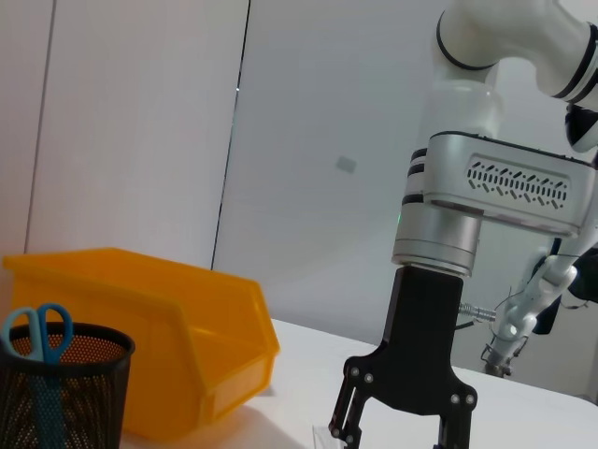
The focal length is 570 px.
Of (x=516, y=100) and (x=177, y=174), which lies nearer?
(x=177, y=174)

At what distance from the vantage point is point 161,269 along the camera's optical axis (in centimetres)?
58.7

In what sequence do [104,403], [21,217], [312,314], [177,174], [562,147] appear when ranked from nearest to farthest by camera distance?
[104,403], [21,217], [177,174], [312,314], [562,147]

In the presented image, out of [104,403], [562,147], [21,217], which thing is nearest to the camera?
[104,403]

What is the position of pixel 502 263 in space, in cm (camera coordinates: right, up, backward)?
(88.6, -15.2, -242.1)

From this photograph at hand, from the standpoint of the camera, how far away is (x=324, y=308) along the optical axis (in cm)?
91.8

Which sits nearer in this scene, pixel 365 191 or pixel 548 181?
pixel 548 181

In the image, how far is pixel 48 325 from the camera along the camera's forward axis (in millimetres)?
388

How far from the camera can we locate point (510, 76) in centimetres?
238.6

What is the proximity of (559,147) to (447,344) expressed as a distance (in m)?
2.27

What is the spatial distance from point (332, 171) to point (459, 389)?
57.4 cm

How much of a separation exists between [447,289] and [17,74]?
0.43 metres

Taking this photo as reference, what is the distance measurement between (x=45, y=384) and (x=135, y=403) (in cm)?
14.5

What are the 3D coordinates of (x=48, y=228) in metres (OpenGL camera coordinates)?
(-0.254, -0.001, -0.598)

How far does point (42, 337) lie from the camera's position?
0.36 meters

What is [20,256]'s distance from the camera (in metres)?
0.50

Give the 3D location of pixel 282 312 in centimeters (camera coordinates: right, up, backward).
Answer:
(-1.6, -14.1, -93.4)

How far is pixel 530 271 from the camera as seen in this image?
6.435ft

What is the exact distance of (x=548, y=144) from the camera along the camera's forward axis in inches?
93.57

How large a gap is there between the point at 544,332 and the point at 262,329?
1.65 metres

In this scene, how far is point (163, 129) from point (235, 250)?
26.5cm

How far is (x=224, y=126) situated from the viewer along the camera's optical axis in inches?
35.92

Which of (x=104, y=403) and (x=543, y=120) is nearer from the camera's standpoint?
(x=104, y=403)
